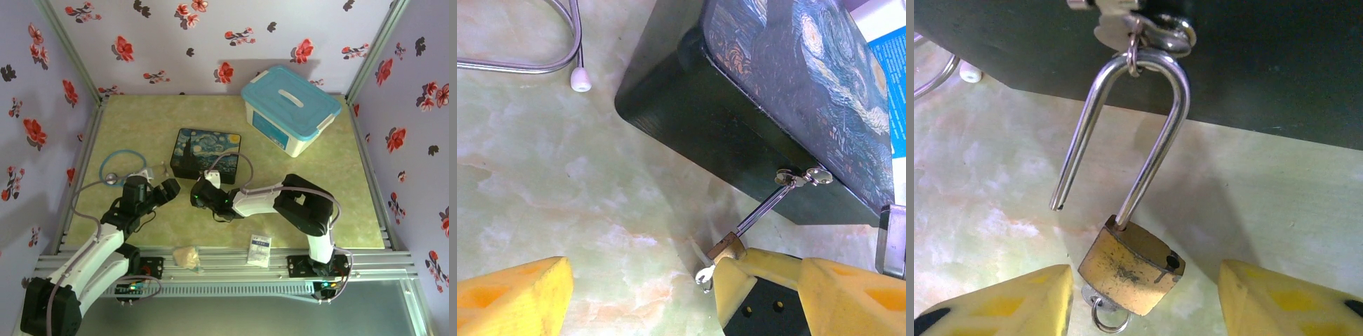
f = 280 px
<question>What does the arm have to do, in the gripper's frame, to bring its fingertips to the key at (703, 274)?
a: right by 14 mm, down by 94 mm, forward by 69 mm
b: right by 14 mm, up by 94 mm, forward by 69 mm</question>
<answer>a: right by 14 mm, down by 94 mm, forward by 69 mm</answer>
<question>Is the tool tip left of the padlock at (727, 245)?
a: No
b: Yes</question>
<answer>b: Yes</answer>
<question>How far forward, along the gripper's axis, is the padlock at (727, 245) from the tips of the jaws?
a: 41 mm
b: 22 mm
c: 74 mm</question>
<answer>c: 74 mm</answer>
